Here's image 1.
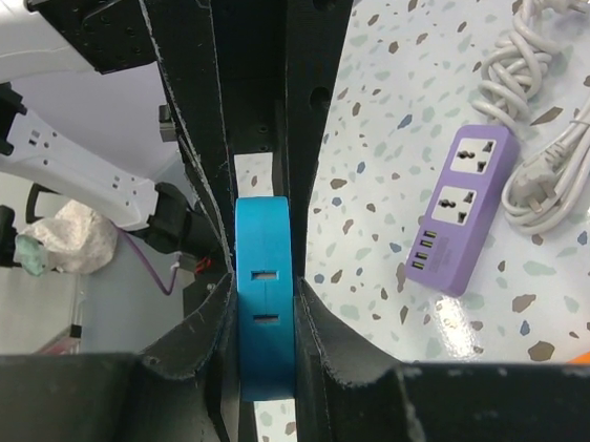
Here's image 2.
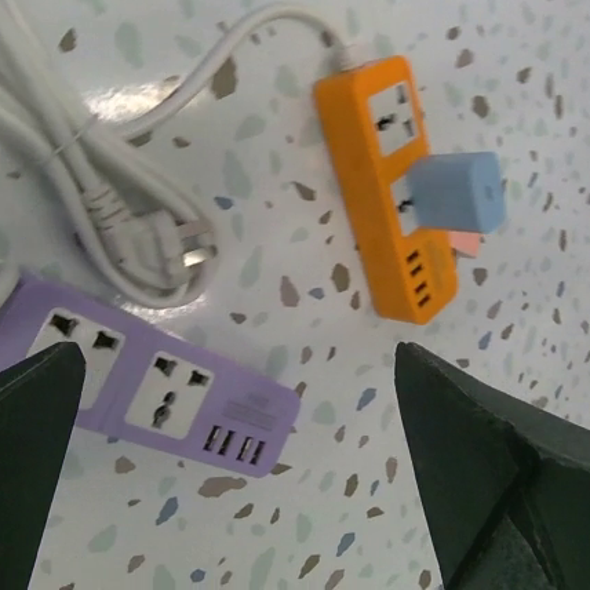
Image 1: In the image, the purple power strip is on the right.
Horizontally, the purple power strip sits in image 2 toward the left.
